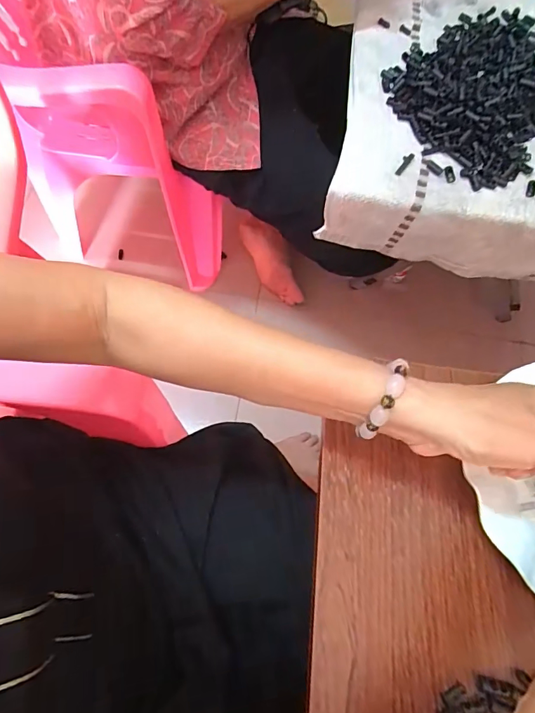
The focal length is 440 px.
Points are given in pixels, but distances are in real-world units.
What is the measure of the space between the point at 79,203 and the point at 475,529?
109.4 centimetres

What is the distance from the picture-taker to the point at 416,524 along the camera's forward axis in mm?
343

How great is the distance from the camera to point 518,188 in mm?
483

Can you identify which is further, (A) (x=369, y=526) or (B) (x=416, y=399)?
(A) (x=369, y=526)

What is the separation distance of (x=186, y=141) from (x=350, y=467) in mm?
501

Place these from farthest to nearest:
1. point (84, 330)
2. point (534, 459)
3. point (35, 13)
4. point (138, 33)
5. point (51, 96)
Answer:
point (35, 13) → point (51, 96) → point (138, 33) → point (84, 330) → point (534, 459)

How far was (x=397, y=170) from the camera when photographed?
48.1 cm

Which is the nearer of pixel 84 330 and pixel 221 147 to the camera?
pixel 84 330

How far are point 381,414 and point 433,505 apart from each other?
0.429 ft

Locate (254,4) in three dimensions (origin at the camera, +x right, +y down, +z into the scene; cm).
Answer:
(-1.6, -41.3, 48.6)

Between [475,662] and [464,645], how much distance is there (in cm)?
1.0

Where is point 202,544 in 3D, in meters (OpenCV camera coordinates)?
(-0.061, 0.173, 0.422)

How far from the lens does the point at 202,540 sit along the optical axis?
42.4cm

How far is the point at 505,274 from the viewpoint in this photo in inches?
22.46

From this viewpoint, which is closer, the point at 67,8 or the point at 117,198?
the point at 67,8

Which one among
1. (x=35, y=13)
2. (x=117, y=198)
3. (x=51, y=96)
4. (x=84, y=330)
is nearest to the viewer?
(x=84, y=330)

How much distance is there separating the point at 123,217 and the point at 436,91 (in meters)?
0.824

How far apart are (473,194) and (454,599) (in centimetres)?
39.5

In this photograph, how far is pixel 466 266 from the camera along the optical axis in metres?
0.563

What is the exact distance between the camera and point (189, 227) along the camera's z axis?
2.560ft

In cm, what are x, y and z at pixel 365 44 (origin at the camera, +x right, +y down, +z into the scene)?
(12.7, -40.8, 54.8)

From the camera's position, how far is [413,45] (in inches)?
21.37

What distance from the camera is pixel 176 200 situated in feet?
2.423
